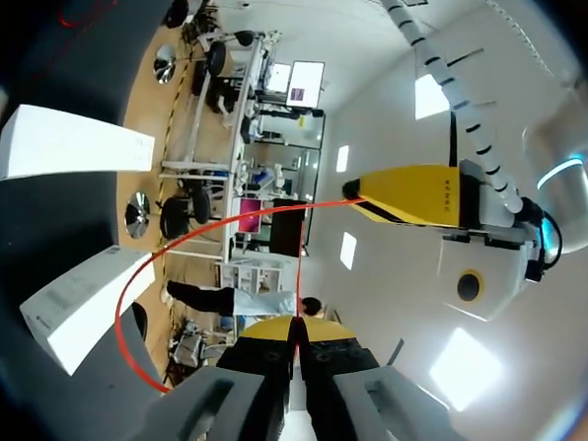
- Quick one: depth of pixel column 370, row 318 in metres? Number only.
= 2.60
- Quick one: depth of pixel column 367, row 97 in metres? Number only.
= 3.41
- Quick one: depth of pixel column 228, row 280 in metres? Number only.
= 4.43
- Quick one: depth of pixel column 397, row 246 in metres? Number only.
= 2.31
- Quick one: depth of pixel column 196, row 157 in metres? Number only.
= 2.61
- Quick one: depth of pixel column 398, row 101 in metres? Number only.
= 2.38
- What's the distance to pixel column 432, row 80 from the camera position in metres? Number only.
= 1.57
